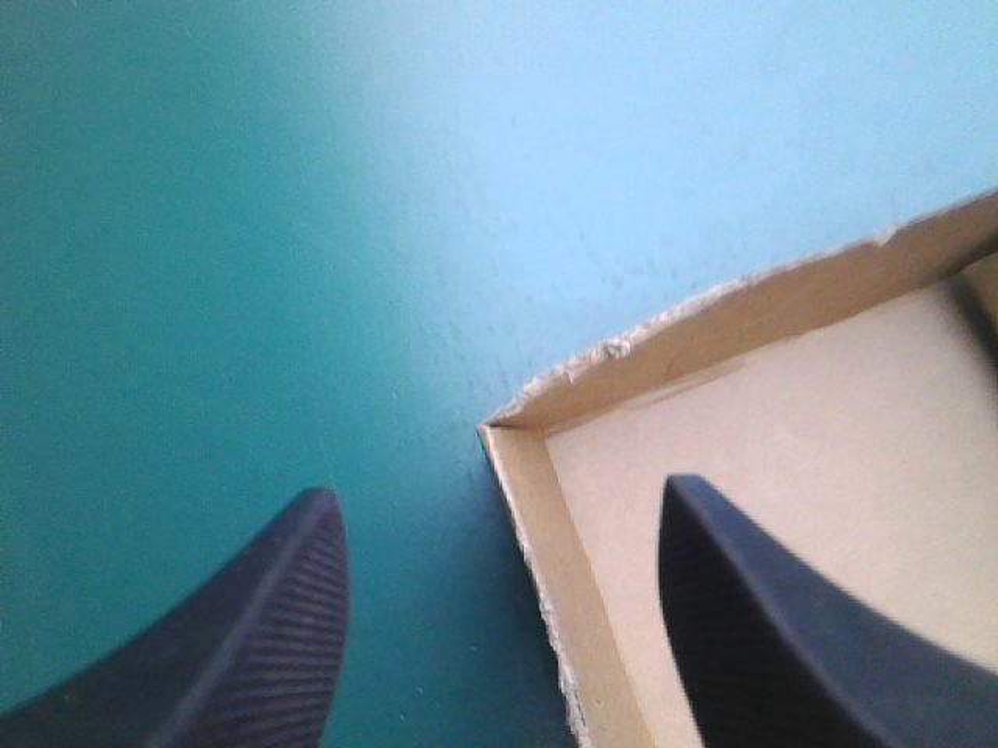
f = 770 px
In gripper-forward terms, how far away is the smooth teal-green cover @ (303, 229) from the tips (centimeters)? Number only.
28.1

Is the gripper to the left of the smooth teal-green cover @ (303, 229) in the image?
No

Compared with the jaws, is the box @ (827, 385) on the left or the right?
right

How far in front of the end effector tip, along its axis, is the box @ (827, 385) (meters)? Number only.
0.210

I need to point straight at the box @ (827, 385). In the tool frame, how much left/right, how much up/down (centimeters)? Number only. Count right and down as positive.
[14.8, 7.0]

